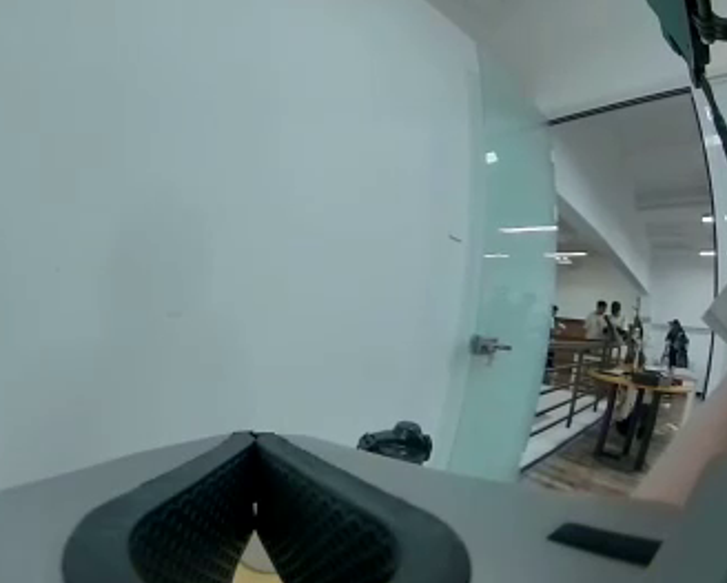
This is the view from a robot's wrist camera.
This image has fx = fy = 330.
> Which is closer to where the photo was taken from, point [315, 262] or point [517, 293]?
Point [315, 262].
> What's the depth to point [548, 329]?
Approximately 1860 millimetres.
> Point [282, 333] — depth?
Approximately 898 millimetres.
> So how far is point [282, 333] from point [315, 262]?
Approximately 225 millimetres.
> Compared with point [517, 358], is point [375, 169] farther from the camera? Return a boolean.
False
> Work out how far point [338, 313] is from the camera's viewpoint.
Approximately 1018 millimetres.
